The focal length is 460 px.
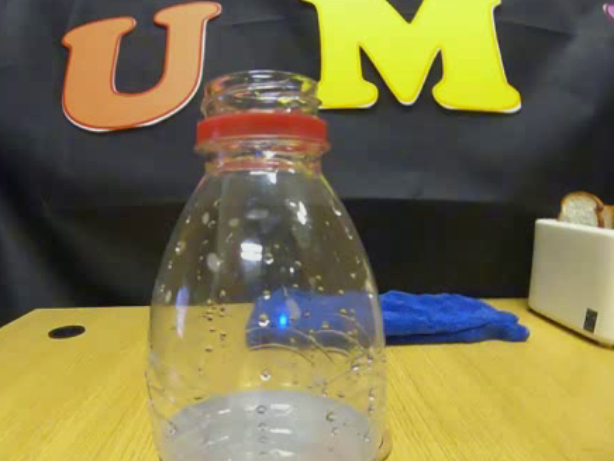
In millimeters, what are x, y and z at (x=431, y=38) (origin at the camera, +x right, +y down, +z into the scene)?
(195, -352, 636)

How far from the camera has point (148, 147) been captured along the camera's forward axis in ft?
2.163

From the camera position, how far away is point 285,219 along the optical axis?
0.302 ft

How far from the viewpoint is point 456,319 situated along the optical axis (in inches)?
19.30

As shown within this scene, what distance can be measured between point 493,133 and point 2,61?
87.1cm

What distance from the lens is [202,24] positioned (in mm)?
676

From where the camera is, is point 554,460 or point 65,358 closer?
point 554,460

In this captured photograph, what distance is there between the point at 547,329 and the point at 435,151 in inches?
12.48

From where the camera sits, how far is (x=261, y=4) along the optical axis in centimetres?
67.0

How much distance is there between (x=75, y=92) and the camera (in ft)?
2.202

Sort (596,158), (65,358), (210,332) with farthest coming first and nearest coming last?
(596,158), (65,358), (210,332)

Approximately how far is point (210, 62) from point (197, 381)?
2.260 ft

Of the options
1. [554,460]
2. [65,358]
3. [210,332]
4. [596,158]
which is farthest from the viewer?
[596,158]

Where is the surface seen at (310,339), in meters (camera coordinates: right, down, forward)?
(0.001, 0.024, 0.086)

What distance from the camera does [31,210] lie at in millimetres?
663

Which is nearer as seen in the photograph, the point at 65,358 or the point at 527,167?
the point at 65,358

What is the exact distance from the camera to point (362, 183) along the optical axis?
0.635 meters

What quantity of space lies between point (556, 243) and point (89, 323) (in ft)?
2.120

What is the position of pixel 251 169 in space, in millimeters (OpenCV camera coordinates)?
(-12, -15, 96)

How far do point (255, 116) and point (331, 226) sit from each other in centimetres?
3.2

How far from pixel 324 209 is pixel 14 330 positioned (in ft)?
2.019

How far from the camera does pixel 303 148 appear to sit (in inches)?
3.90

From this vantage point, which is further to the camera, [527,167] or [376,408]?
[527,167]
